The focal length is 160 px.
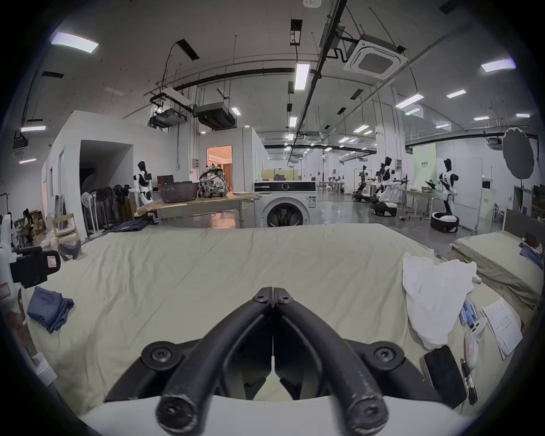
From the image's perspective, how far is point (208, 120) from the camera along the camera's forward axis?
4753mm

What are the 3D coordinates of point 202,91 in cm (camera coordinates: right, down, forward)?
(-282.5, -513.3, 482.3)

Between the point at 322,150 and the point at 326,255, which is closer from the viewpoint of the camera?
the point at 326,255

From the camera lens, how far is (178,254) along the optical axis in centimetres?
61.0

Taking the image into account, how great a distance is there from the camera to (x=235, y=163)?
20.374 feet

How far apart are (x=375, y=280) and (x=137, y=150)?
237.86 inches

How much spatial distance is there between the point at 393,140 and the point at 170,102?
8.44 metres

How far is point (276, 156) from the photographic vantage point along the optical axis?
7.64 meters

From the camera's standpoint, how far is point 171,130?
5095 millimetres

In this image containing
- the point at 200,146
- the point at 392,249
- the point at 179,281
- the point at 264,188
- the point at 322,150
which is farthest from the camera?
the point at 322,150

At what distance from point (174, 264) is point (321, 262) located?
54.9 centimetres

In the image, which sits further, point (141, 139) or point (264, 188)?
point (141, 139)

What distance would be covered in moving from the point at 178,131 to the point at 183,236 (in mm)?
6493

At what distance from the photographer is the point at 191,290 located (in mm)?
398

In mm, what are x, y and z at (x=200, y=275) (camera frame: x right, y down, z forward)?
(-236, 188, 473)

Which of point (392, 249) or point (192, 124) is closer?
point (392, 249)

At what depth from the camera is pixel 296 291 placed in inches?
15.80

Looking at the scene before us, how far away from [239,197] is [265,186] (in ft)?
0.94

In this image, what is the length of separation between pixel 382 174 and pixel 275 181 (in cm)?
376.8

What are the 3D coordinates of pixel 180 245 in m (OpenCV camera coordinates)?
(-0.447, 0.136, 0.700)

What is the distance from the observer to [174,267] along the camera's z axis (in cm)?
50.6

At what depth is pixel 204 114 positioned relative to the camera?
4432 mm

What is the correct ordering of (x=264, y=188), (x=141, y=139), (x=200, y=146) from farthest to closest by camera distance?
(x=200, y=146), (x=141, y=139), (x=264, y=188)
